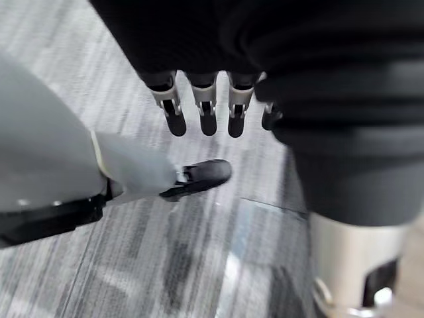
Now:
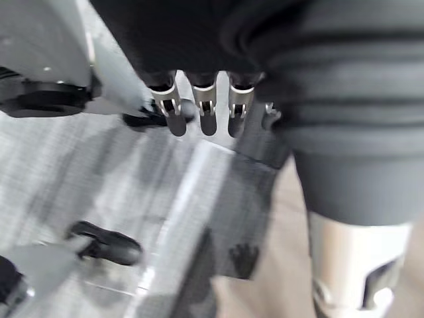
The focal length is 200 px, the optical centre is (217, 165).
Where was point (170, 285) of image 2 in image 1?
out of view
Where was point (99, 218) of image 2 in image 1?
[138, 311]
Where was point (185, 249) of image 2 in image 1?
out of view
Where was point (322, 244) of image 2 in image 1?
on the gripper
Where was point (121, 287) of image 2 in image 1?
out of view
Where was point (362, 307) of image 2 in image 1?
on the gripper
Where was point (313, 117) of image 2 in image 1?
on the gripper
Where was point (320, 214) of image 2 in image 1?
on the gripper
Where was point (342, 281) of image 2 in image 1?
on the gripper
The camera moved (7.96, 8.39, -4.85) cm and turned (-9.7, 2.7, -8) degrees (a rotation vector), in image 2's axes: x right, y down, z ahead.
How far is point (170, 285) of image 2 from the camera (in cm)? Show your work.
Same point in image 1: out of view, so can't triangulate
Depth ≈ 58.8 cm
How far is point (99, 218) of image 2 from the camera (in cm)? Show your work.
Same point in image 1: (138, 311)
Lens distortion: small
Without the rotation = (138, 311) rotated by (9.7, -2.7, 8) degrees = (119, 255)
Parallax in y = 255 - 218 = 37 px
Pixels from centre = 255 - 165 = 90 px
Depth = (focal length · move down - pixels from centre · move ahead) / parallax = (200 · 8.39 - 90 · (-4.85)) / 37 = (1678 - (-436.5)) / 37 = 2114.5 / 37 = 57.1 cm
